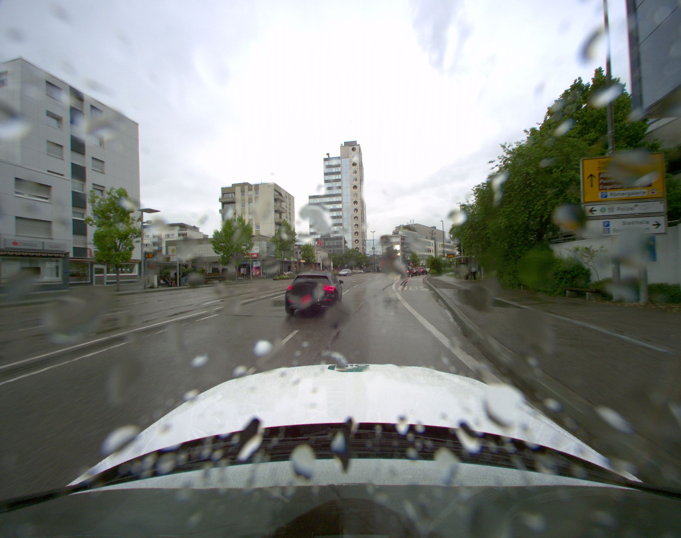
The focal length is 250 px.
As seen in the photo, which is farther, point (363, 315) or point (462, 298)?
point (462, 298)

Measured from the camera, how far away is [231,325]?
22.1ft

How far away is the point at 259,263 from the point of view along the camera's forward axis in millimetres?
48926

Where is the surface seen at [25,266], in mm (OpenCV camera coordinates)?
(-23032, -194, 19094)

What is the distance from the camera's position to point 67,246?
21.2m

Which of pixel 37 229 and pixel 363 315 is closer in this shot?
pixel 363 315

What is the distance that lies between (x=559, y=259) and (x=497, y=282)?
20.4ft

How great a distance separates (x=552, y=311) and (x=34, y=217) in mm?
32122

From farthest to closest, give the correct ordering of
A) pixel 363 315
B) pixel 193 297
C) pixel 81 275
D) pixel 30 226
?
pixel 81 275 → pixel 30 226 → pixel 193 297 → pixel 363 315

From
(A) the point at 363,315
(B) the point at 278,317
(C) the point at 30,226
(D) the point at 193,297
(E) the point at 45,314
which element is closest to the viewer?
(B) the point at 278,317

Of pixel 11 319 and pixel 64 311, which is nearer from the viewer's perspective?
pixel 11 319

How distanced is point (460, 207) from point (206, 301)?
18280mm

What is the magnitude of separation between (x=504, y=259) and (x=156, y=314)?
19929 millimetres

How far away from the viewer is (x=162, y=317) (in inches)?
313

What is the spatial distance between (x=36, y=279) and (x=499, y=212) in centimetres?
3417

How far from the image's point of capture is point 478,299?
11621mm

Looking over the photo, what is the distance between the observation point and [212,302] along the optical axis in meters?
11.6

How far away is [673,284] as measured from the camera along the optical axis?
28.0ft

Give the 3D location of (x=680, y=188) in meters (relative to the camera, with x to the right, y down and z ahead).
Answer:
(20.17, -4.69, 14.70)

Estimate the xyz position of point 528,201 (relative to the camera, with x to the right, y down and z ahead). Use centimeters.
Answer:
(1161, -413, 1547)

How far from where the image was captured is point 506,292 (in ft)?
47.6

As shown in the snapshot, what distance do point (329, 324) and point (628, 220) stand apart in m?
10.9

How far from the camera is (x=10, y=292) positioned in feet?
59.5
